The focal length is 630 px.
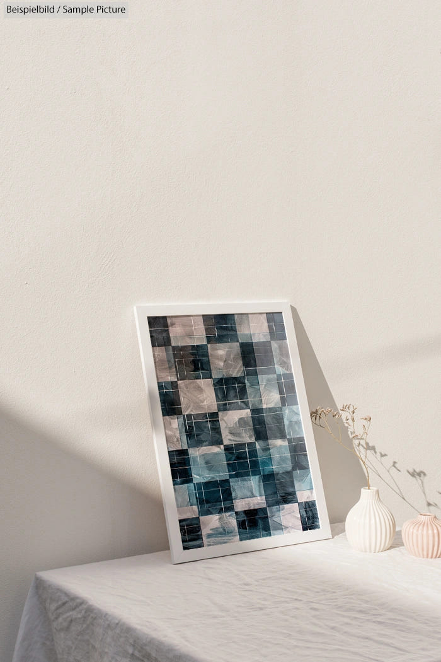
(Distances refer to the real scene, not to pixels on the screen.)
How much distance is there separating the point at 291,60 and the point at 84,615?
1.60 meters

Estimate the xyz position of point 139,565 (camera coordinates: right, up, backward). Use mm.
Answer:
(-191, -554, -1493)

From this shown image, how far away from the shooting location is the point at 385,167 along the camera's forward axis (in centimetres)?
204

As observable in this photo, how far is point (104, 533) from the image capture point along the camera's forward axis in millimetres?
1582

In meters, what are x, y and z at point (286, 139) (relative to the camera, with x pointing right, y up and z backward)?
(0.20, 0.57, -1.89)

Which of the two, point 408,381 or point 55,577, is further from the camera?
point 408,381

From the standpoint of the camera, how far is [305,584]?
1.32 metres

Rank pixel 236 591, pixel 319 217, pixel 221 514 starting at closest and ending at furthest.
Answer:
pixel 236 591, pixel 221 514, pixel 319 217

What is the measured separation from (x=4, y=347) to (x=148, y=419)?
0.41 m

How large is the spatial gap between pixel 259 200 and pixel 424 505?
1.09 metres

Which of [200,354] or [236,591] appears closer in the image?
[236,591]

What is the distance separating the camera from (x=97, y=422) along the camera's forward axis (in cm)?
160

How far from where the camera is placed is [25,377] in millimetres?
1525

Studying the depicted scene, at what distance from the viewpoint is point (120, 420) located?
1.62 meters

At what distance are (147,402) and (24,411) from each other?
1.02 ft

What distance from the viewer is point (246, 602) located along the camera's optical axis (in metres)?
1.22

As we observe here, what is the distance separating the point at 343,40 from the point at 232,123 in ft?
1.65

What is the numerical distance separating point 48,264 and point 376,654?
3.66ft

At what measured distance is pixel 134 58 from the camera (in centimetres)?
171

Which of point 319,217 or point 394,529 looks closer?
point 394,529

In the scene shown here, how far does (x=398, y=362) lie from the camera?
2.01 m

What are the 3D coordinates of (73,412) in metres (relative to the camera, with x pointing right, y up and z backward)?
(-0.37, -0.20, -1.57)

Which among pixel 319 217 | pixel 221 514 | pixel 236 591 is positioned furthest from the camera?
pixel 319 217
